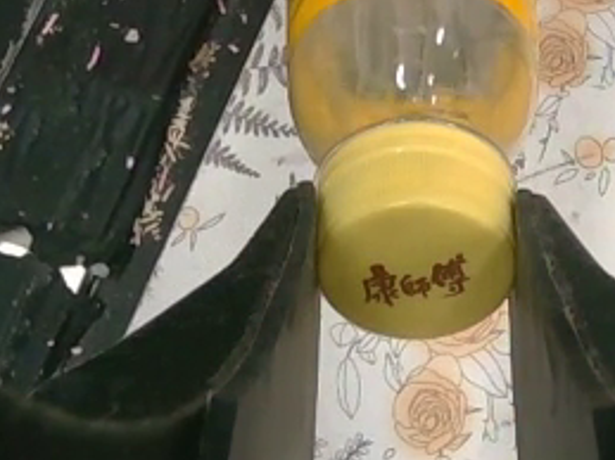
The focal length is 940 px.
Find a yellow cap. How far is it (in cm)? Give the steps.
Location: (419, 193)
Edges: (416, 119), (416, 337)
Apparent size = 337 - 119 = 218 px
Real size ~ 3.3 cm
Depth = focal length * real size / apparent size = 940 * 3.3 / 218 = 14.2 cm
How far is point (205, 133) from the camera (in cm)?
37.0
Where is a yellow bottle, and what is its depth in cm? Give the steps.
Location: (414, 1)
Edges: (290, 13), (535, 13)
Apparent size = 535 - 290 = 245 px
Real size ~ 4.4 cm
Depth = focal length * real size / apparent size = 940 * 4.4 / 245 = 16.9 cm
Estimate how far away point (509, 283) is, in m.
0.136
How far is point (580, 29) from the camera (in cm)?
38.1
